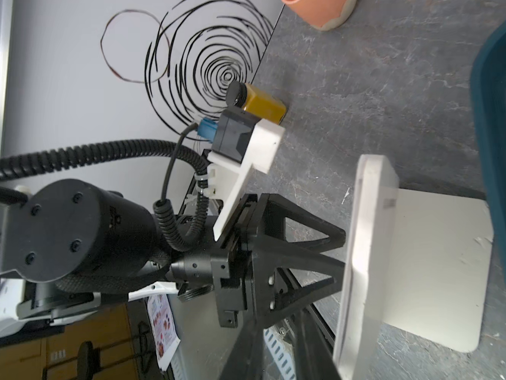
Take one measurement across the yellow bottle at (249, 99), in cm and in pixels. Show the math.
Actual span ~ 11.1 cm
Edges: (226, 91), (286, 112)
Apparent span = sqrt((286 - 226)**2 + (112 - 91)**2) = 64 px
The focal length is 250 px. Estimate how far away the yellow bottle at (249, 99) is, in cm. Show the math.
Distance from the camera = focal length * actual span / apparent span = 250 * 11.1 / 64 = 43.4 cm
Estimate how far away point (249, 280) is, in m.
0.181
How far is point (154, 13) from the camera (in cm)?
46.0
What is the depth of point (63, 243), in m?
0.142
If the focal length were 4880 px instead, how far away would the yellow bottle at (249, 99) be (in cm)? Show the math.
Distance from the camera = focal length * actual span / apparent span = 4880 * 11.1 / 64 = 846.4 cm
